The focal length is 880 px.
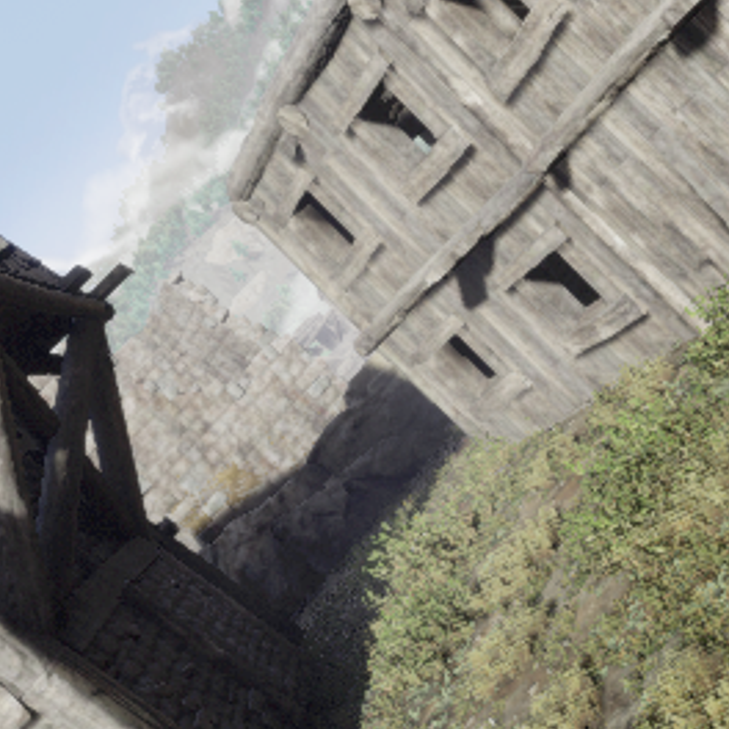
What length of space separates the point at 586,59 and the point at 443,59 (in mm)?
1711

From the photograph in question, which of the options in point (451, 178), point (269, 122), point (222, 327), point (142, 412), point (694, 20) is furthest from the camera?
point (222, 327)

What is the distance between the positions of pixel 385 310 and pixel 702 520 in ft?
22.4

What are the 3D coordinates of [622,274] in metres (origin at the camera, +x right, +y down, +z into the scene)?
(2.94, -1.02, 9.59)

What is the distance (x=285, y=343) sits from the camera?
26672mm

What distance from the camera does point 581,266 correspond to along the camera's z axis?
9.85 meters

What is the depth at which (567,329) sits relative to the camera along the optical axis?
419 inches

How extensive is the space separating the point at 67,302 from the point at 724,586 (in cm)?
836

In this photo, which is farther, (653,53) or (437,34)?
(437,34)

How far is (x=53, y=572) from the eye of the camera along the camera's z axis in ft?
29.7

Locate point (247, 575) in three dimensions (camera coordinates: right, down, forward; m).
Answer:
(-2.20, 4.23, 18.96)

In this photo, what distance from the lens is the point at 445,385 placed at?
12.9 meters

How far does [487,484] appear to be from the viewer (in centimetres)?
1233

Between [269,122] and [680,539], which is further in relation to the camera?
[269,122]

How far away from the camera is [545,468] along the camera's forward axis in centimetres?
1025

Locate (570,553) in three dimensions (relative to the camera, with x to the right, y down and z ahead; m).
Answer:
(1.97, 1.76, 8.19)

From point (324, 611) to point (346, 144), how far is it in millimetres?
8460

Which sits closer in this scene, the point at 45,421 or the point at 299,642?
the point at 45,421

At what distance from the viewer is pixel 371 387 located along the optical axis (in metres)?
20.3

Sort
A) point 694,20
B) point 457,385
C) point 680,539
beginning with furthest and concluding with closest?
point 457,385 > point 694,20 > point 680,539

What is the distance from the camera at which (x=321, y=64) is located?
1041 centimetres

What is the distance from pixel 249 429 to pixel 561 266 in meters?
12.6

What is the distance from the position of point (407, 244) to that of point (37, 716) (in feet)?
21.1
